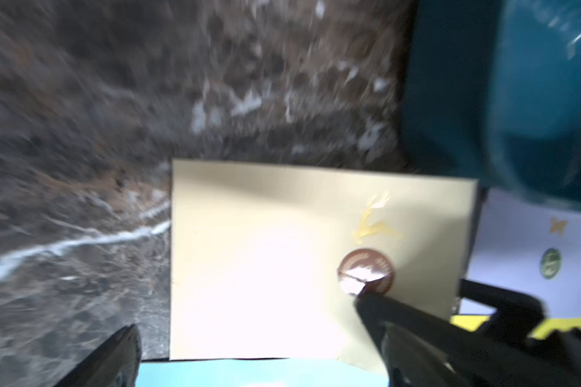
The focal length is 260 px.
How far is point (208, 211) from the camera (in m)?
0.149
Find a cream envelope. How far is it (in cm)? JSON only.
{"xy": [267, 224], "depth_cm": 15.3}
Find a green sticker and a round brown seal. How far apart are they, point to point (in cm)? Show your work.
Green sticker: at (551, 260), depth: about 25.6 cm
Round brown seal: at (365, 269), depth: about 14.6 cm
Gap across the image: about 23.4 cm
Depth gap = 25.6 - 14.6 = 11.0 cm
Straight-line distance = sqrt(gap across the image^2 + depth gap^2) = sqrt(23.4^2 + 11.0^2) = 25.9 cm
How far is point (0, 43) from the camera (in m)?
0.114
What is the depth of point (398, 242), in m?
0.142
